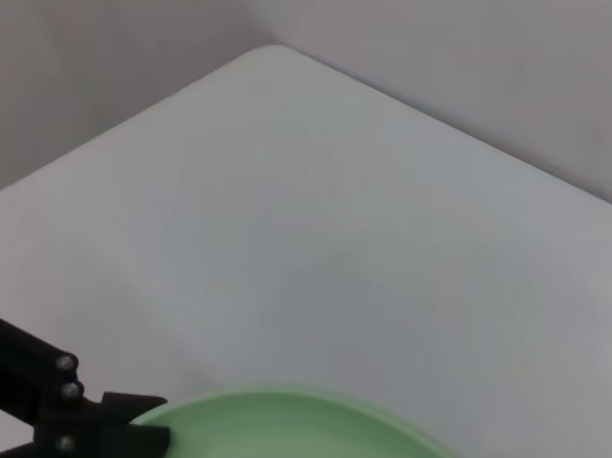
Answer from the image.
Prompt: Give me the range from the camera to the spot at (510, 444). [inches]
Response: 16in.

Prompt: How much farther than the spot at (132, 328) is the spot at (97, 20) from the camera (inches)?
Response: 20in.

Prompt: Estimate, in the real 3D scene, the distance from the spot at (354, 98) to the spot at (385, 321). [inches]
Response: 9in.

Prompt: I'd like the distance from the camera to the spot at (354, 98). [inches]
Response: 26in.

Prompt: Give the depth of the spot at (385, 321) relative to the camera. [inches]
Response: 19in.

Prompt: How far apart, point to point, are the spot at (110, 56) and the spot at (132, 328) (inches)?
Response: 25in.

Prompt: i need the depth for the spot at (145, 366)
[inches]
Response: 20in.

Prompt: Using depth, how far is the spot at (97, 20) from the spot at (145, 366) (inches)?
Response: 26in.

